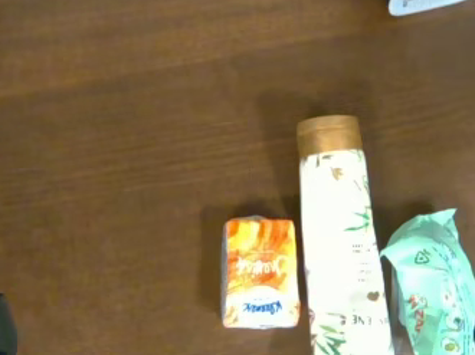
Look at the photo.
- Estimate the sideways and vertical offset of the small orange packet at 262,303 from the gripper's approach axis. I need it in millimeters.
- 10 mm right; 172 mm down
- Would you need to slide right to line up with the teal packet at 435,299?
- yes
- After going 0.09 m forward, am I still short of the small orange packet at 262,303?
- yes
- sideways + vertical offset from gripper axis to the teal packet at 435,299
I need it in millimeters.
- 126 mm right; 155 mm down
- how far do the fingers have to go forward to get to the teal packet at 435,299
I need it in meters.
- 0.167 m
